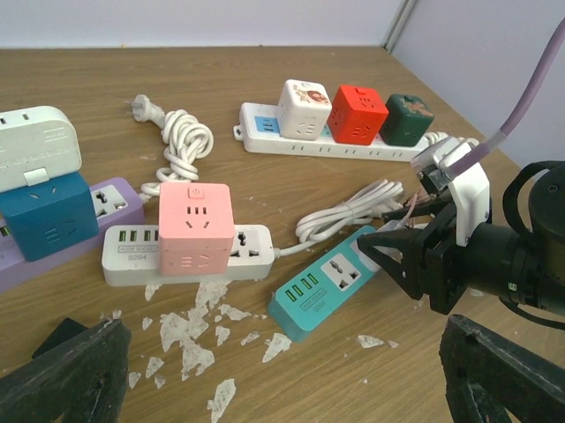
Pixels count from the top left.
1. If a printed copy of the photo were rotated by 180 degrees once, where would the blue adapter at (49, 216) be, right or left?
Right
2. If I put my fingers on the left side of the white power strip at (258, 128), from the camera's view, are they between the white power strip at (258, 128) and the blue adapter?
Yes
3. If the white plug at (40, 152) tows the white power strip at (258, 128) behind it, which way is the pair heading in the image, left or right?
Left
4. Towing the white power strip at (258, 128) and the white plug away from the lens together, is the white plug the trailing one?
Yes
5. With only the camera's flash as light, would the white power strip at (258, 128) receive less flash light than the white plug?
Yes
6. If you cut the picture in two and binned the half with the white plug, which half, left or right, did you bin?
Left
